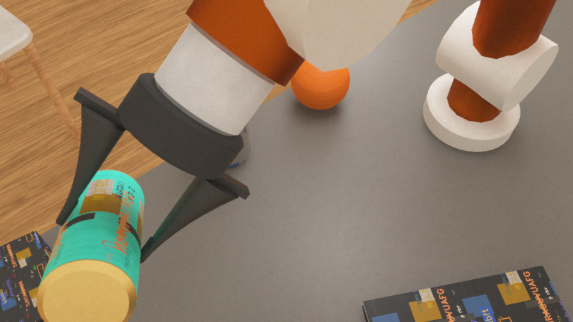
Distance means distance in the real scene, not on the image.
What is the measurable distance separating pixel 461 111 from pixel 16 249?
0.572 metres

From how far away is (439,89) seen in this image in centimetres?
72.6

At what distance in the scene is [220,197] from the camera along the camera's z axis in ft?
1.105

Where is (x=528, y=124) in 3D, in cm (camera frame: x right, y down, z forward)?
(34.6, -5.2, 73.4)

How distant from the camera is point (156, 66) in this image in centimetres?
186.4

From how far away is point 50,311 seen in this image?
0.921 feet

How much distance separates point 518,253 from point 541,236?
0.041 m

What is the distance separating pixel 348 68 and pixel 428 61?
127 mm

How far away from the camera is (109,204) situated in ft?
1.119

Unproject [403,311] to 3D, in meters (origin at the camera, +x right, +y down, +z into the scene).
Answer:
(0.129, 0.165, 0.564)

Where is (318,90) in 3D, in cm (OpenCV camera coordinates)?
(4.3, -9.5, 69.5)

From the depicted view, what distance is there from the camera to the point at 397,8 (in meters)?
0.310

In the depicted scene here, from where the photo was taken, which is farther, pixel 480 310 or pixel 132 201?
pixel 480 310

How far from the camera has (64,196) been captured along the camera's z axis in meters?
1.552

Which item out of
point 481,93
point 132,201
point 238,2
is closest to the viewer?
point 238,2

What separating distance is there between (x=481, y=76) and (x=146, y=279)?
0.464m

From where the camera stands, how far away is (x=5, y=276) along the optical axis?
0.555m

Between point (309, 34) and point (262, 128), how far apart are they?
1.527ft

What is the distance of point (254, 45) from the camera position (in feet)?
0.921

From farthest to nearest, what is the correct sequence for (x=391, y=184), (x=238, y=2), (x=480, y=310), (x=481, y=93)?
(x=391, y=184), (x=481, y=93), (x=480, y=310), (x=238, y=2)

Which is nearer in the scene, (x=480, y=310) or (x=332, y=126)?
(x=480, y=310)

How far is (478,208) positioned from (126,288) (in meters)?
0.498

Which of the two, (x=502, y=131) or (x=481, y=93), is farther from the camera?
(x=502, y=131)
